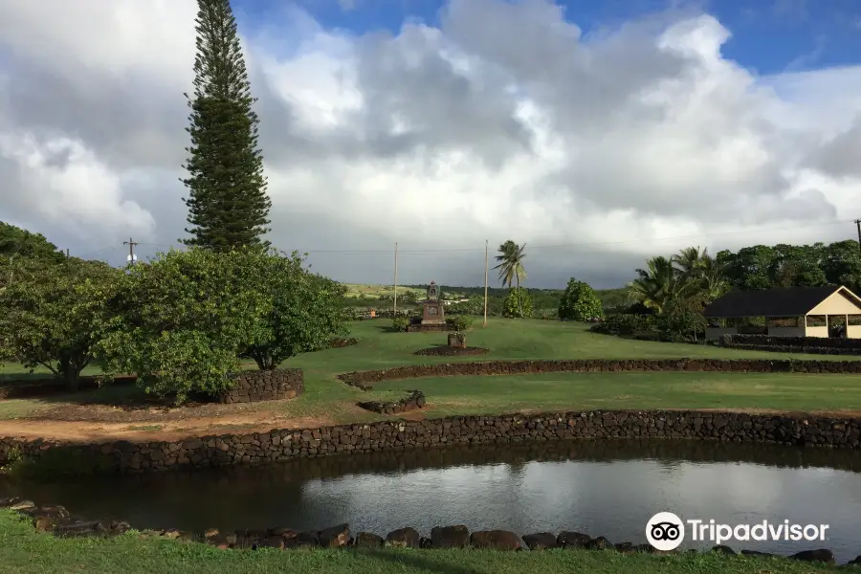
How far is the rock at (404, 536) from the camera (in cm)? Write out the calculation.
Opposite edges: (385, 536), (419, 539)
Actual span: about 40.6 cm
Span in pixels = sqrt((419 - 385)^2 + (539 - 536)^2) = 34 px
Focal length: about 650 px
Depth = focal length * actual span / span in pixels = 650 * 40.6 / 34 = 776.2 cm
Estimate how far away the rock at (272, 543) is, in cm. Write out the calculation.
Opposite edges: (258, 543), (284, 544)
Actual span: about 31.5 cm
Span in pixels = sqrt((284 - 258)^2 + (544 - 543)^2) = 26 px
Depth = focal length * actual span / span in pixels = 650 * 31.5 / 26 = 787.5 cm
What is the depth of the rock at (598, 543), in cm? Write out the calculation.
Opposite edges: (586, 545), (613, 545)
Actual span: about 31.0 cm
Span in pixels = 613 - 586 = 27 px
Depth = focal length * actual span / span in pixels = 650 * 31.0 / 27 = 746.3 cm
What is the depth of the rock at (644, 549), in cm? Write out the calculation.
Opposite edges: (631, 548), (657, 550)
Actual span: about 29.2 cm
Span in pixels = sqrt((657 - 631)^2 + (550 - 548)^2) = 26 px
Depth = focal length * actual span / span in pixels = 650 * 29.2 / 26 = 730.0 cm
